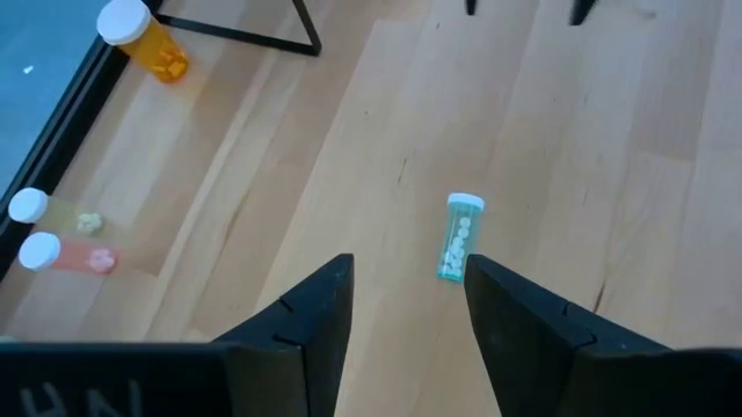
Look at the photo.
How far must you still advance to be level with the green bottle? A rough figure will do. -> Still 16 centimetres.
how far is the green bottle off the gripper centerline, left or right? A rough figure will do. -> 5 centimetres right to line up with the green bottle.
